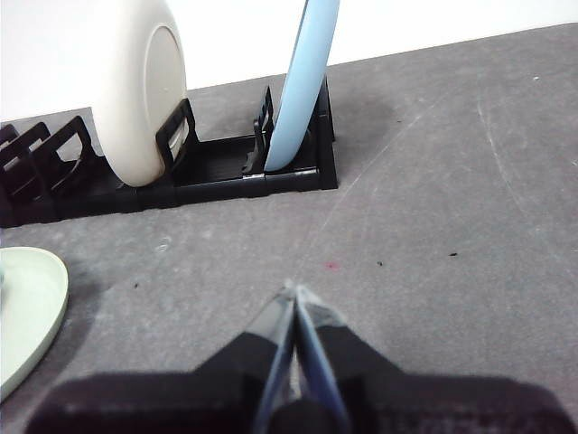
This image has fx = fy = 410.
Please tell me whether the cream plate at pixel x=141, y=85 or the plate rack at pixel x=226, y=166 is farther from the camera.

the plate rack

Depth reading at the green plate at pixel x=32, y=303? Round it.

33 cm

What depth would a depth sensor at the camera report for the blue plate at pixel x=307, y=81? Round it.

31 cm

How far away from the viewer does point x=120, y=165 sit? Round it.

37 cm

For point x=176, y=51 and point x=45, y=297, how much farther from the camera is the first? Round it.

11 cm

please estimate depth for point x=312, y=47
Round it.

30 cm

